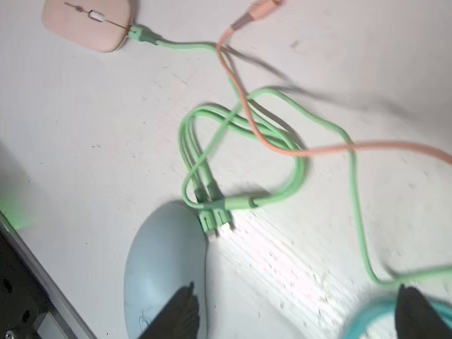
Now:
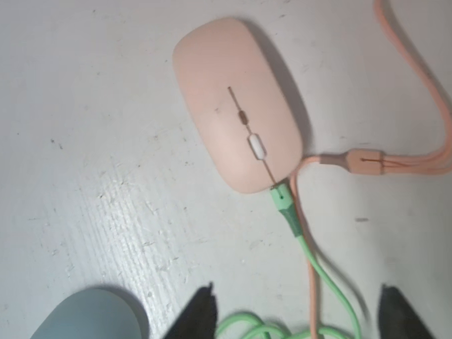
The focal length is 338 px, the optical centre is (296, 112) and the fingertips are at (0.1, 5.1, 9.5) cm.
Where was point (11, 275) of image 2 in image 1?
[114, 236]
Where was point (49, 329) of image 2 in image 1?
[137, 238]
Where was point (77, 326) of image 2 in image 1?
[150, 226]
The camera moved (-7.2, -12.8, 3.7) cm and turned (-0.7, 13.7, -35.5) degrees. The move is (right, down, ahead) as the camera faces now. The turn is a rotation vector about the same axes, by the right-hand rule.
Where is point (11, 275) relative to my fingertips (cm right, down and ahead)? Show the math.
In image 1: (114, 236)
Lens distortion: small
Without the rotation = (114, 236) rotated by (0.7, -13.7, 35.5) degrees = (-52, 74)
Parallax in y = 74 - 275 = -201 px
Pixels from centre = 74 - 112 = -38 px
Depth = (focal length · move down - pixels from centre · move ahead) / parallax = (338 · (-12.8) - (-38) · 3.7) / (-201) = (-4326.4 - (-140.6)) / (-201) = -4185.8 / (-201) = 20.8 cm
Right of the camera ≈ -17.6 cm
Down from the camera ≈ 9.4 cm
Offset = (right, down, depth) - fingertips = (-17.6, 9.4, 20.8) - (0.1, 5.1, 9.5) = (-17.7, 4.3, 11.3) cm
Between the fingers? no
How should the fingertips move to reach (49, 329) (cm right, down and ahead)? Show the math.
In image 1: (137, 238)
Lens distortion: small
Without the rotation = (137, 238) rotated by (0.7, -13.7, 35.5) degrees = (-26, 92)
Parallax in y = 92 - 329 = -237 px
Pixels from centre = 92 - 112 = -20 px
Depth = (focal length · move down - pixels from centre · move ahead) / parallax = (338 · (-12.8) - (-20) · 3.7) / (-237) = (-4326.4 - (-74)) / (-237) = -4252.4 / (-237) = 17.9 cm
Right of the camera ≈ -13.1 cm
Down from the camera ≈ 10.8 cm
Offset = (right, down, depth) - fingertips = (-13.1, 10.8, 17.9) - (0.1, 5.1, 9.5) = (-13.2, 5.7, 8.4) cm
Between the fingers? no
